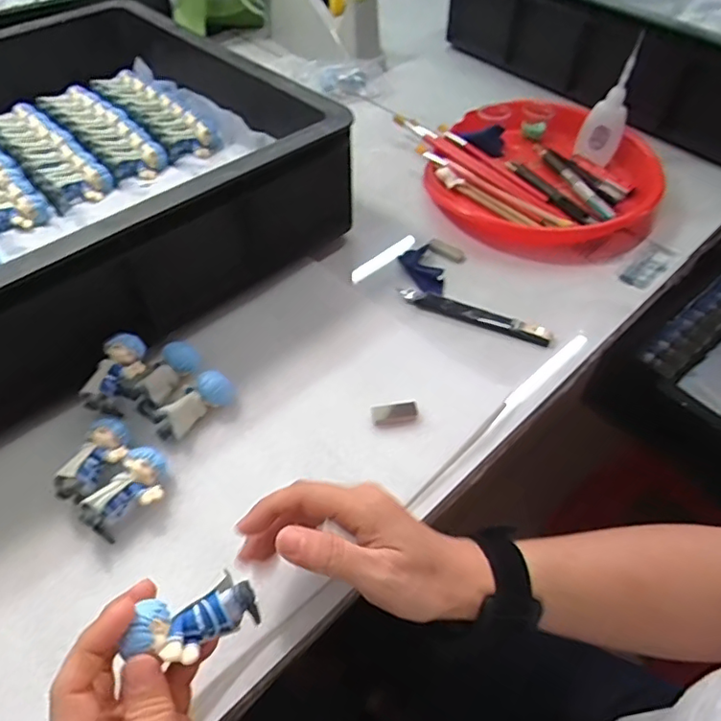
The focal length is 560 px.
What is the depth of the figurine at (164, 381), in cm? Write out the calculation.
Opposite edges: (192, 346), (136, 409)
True span parallel to the image plane ≈ 6.4 cm
Span in pixels = sqrt((192 - 136)^2 + (409 - 346)^2) = 84 px
Distance = focal length * true span / span in pixels = 560 * 6.4 / 84 = 42.7 cm
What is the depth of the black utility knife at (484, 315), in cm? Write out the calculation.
Opposite edges: (399, 292), (552, 340)
True span parallel to the image plane ≈ 14.2 cm
Span in pixels = sqrt((552 - 399)^2 + (340 - 292)^2) = 160 px
Distance = focal length * true span / span in pixels = 560 * 14.2 / 160 = 49.7 cm
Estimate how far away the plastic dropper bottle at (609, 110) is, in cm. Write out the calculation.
Opposite edges: (644, 30), (580, 157)
True span parallel to the image plane ≈ 15.3 cm
Span in pixels = sqrt((644 - 580)^2 + (157 - 30)^2) = 142 px
Distance = focal length * true span / span in pixels = 560 * 15.3 / 142 = 60.3 cm
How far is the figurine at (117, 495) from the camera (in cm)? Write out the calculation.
Opposite edges: (163, 454), (92, 529)
True span parallel to the image plane ≈ 6.8 cm
Span in pixels = sqrt((163 - 92)^2 + (529 - 454)^2) = 103 px
Distance = focal length * true span / span in pixels = 560 * 6.8 / 103 = 37.0 cm
